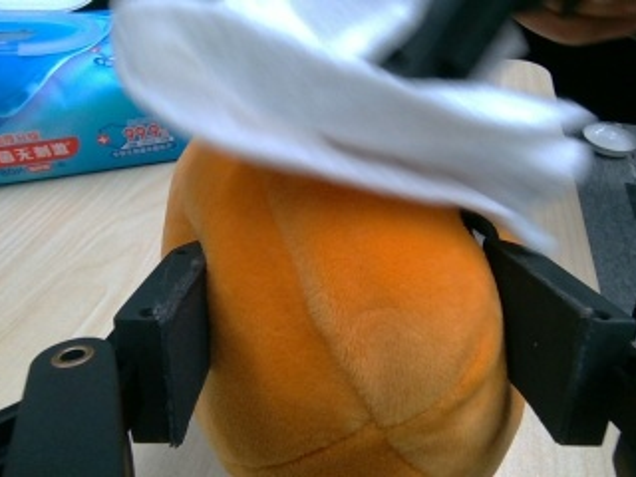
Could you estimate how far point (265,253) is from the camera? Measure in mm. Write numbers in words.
seventy-nine millimetres

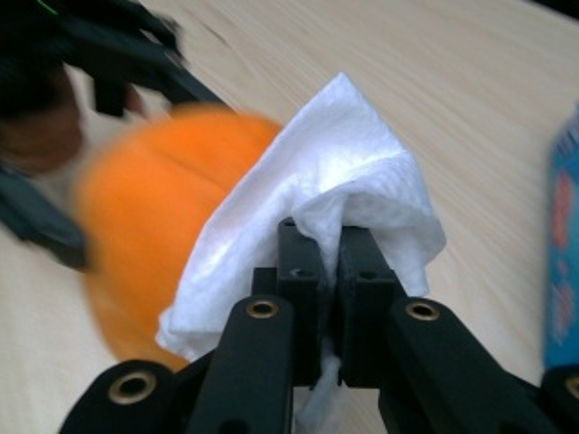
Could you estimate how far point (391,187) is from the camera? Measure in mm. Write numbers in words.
ninety-five millimetres

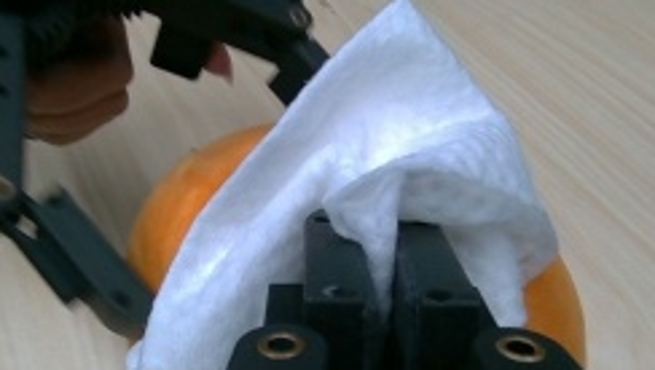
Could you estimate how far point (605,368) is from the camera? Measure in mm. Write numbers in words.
two hundred twenty-four millimetres

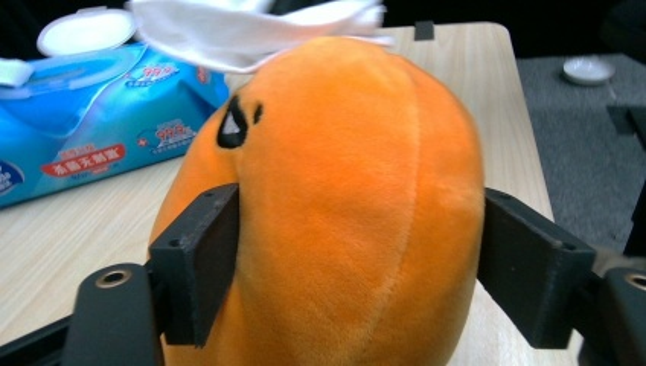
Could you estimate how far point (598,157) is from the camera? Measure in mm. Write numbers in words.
one thousand thirty-nine millimetres

